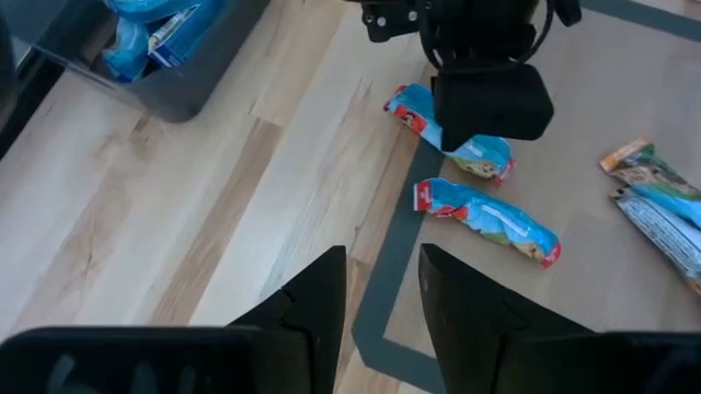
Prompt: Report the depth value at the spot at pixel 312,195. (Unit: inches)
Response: approximately 12.3 in

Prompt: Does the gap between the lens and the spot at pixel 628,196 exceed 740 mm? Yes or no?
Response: no

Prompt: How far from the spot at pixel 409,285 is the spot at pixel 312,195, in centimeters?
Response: approximately 11.3 cm

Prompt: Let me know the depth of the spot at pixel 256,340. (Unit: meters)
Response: approximately 0.036 m

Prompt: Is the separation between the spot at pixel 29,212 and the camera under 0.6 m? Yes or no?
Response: yes

